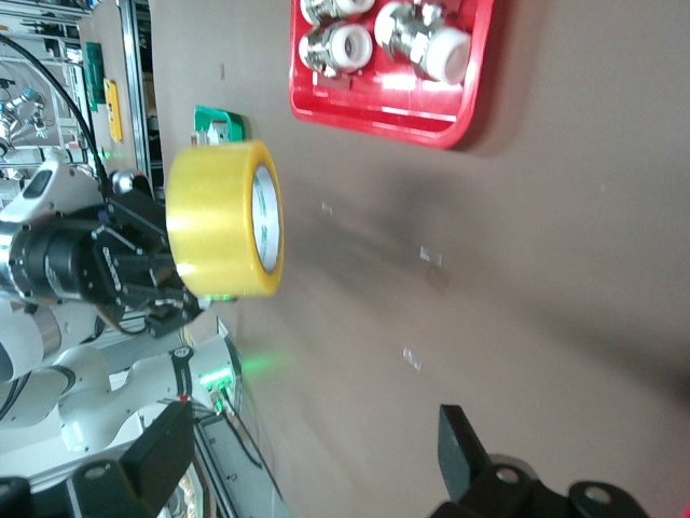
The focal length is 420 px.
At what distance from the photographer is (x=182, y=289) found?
1.080 ft

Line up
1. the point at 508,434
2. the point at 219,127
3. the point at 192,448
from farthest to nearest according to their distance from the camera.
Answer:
the point at 219,127
the point at 508,434
the point at 192,448

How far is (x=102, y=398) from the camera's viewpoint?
3.106ft

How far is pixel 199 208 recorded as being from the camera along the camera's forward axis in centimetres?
24.8

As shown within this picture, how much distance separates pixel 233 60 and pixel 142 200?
611 mm

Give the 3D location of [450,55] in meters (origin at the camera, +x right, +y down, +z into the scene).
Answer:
(0.082, -0.164, 0.332)

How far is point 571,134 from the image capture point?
30.0 cm

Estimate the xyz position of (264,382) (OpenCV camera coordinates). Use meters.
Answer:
(-0.191, 0.280, 0.957)

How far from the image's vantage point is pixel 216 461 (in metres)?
1.110

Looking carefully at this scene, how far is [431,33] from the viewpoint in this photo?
34.2cm

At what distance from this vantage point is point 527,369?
362mm

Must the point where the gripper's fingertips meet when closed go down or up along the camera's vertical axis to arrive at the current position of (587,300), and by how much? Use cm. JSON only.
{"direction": "up", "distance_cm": 3.0}

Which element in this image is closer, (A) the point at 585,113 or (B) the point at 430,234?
(A) the point at 585,113

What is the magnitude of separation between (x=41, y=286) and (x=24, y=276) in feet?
0.056

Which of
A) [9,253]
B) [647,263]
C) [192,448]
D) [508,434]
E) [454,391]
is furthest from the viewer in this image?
[454,391]

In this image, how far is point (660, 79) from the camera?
9.90 inches

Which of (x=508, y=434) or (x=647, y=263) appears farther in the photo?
(x=508, y=434)

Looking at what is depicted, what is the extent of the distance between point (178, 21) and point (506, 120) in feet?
3.571

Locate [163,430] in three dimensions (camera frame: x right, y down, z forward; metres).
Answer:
(-0.057, 0.052, 0.127)

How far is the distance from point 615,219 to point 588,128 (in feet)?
0.217

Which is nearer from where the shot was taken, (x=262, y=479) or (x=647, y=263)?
(x=647, y=263)

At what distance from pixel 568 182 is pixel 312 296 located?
0.455 m

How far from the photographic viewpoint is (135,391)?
39.63 inches

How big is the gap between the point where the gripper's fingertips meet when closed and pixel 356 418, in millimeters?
496

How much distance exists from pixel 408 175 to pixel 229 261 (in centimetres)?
25.6

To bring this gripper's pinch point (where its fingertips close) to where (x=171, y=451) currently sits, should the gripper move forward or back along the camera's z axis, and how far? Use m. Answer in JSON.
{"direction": "back", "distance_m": 0.032}

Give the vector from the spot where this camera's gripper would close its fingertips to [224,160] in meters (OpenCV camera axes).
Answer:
(-0.065, -0.122, 0.094)
